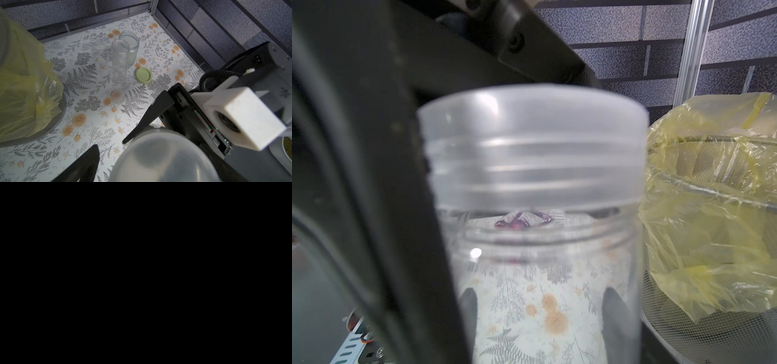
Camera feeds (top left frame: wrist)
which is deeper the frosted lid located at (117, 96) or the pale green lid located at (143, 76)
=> Between the frosted lid located at (117, 96) and the pale green lid located at (143, 76), the greater distance from the camera belongs to the pale green lid.
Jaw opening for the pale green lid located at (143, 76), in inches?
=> Edge to edge, the pale green lid located at (143, 76) spans 3.4 inches.
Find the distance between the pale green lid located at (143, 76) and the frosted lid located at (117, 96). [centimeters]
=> The vector from the pale green lid located at (143, 76) to the frosted lid located at (117, 96) has a length of 14.7 centimeters.
